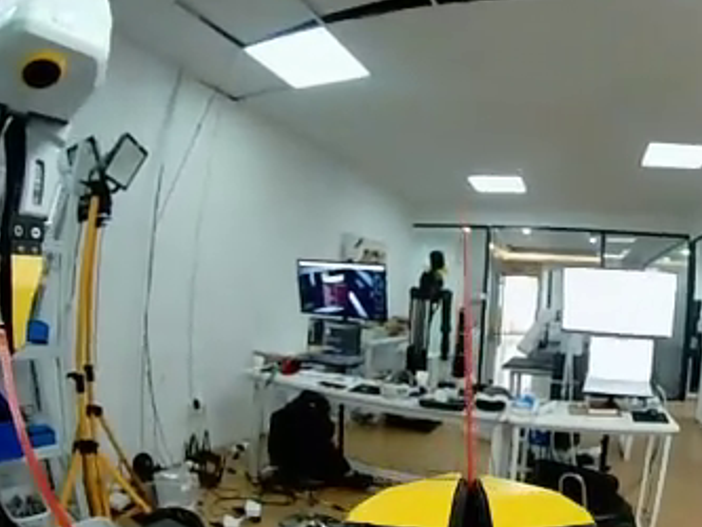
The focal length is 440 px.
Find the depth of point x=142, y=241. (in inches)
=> ~101.1 in
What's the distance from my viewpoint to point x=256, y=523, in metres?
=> ~2.099 m
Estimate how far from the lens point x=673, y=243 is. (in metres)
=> ~4.520 m
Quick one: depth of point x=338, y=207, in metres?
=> ~4.760 m
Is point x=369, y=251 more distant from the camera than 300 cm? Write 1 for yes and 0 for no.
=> 1
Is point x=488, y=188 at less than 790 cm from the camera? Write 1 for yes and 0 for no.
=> 1
